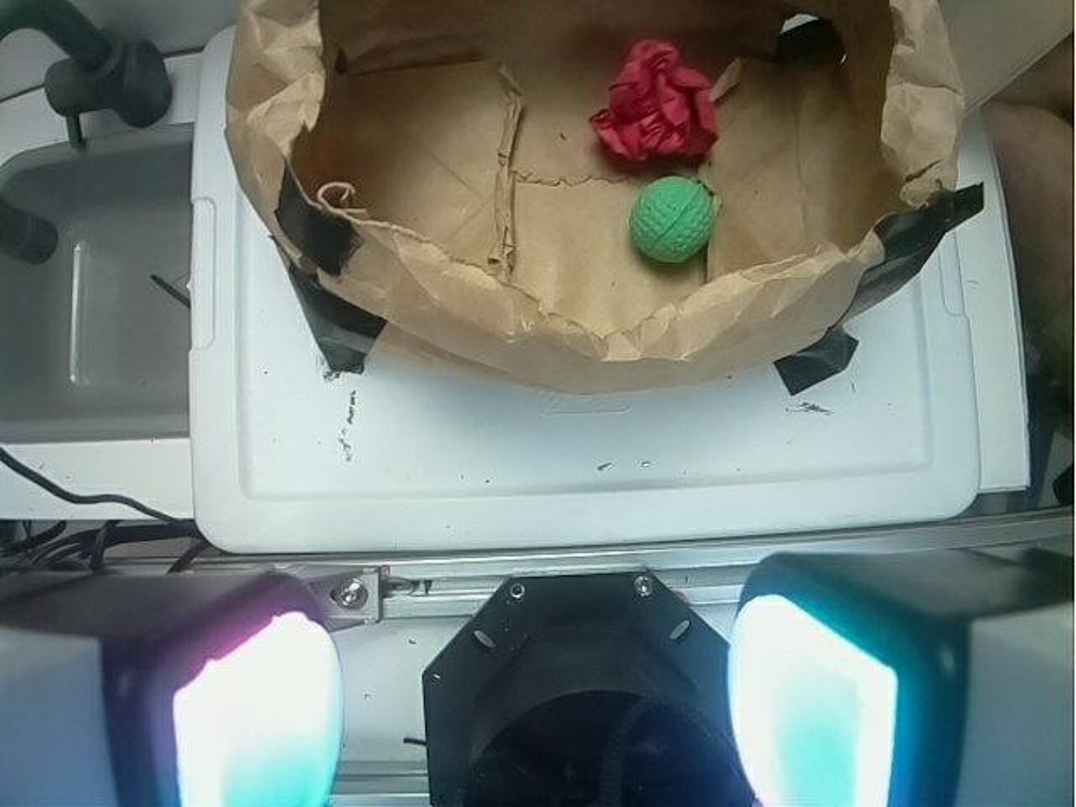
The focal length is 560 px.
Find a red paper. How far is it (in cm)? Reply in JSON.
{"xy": [656, 105], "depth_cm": 25.4}
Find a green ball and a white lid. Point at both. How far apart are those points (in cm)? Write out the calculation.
Green ball: at (675, 219), depth ≈ 25.5 cm
White lid: at (572, 454), depth ≈ 28.2 cm
Difference across the image ≈ 12.0 cm
Depth difference = 28.2 - 25.5 = 2.7 cm
Total distance = sqrt(difference across the image^2 + depth difference^2) = sqrt(12.0^2 + 2.7^2) = 12.3 cm
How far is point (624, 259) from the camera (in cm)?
28.4
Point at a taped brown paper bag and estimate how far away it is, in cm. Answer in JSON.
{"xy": [488, 288], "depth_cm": 15.9}
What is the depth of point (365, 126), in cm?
28.8
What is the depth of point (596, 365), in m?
0.172
